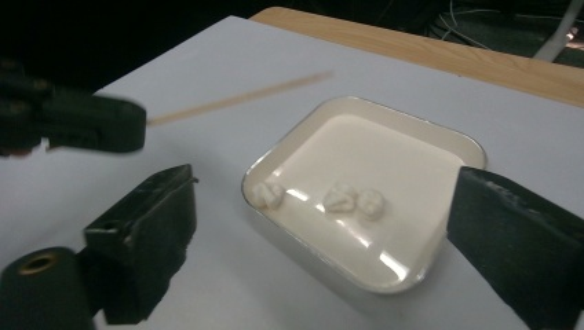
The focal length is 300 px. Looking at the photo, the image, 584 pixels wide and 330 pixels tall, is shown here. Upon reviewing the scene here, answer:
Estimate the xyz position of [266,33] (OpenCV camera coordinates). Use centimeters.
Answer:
(-3.9, -20.3, 46.2)

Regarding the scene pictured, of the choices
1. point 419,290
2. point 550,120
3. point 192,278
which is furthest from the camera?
point 550,120

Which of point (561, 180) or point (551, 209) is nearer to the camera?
point (551, 209)

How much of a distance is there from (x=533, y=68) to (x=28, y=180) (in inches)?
22.62

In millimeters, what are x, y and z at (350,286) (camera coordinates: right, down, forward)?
(38, 80, 195)

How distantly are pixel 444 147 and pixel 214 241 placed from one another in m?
0.20

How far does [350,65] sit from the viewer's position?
365 millimetres

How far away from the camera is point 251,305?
19.7 centimetres

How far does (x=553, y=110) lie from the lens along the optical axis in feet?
0.86

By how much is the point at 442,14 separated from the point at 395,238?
5.938 feet

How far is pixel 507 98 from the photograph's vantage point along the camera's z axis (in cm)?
28.2

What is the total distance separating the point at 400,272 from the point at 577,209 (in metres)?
0.13

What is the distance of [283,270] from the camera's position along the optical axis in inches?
8.26

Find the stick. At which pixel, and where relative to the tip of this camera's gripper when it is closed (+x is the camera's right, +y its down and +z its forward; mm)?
(241, 96), offset (-69, -88, 247)

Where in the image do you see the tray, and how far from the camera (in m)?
(415, 131), 0.262 m

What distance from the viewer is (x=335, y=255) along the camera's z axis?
208 mm

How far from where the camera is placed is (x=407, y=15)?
1425 mm

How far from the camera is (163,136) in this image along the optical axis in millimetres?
334

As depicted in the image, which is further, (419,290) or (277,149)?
(277,149)
